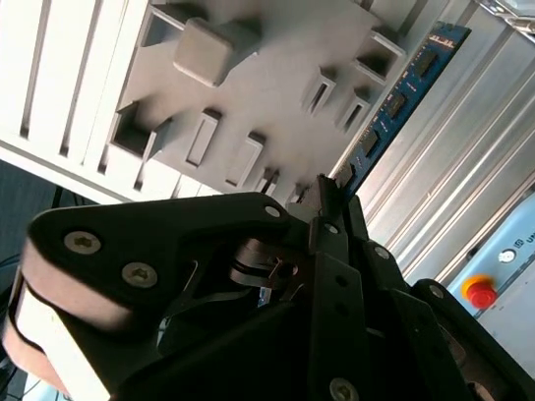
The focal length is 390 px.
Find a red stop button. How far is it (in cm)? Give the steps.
Location: (480, 294)
Edge pixels: (474, 283), (488, 307)
Size in the image = √((488 − 474)² + (307 − 283)²) = 28 px
Physical size ≈ 3.0 cm
Distance = focal length × physical size ÷ size in the image = 390 × 3.0 ÷ 28 = 41.8 cm
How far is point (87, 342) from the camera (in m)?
0.070
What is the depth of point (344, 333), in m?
0.082
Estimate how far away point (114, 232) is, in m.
0.082
